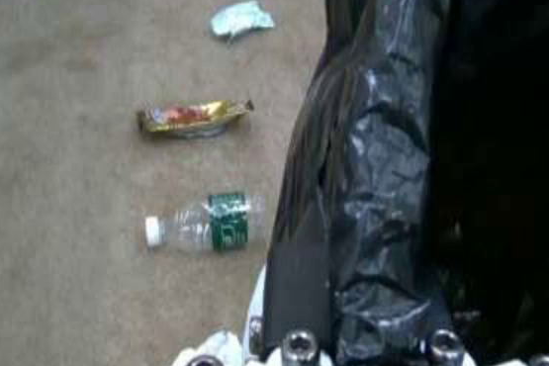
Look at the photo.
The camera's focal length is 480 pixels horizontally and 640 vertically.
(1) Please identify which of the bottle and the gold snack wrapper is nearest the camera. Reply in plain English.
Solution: Looks like the bottle.
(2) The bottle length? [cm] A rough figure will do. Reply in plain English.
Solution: I'd say 17 cm.
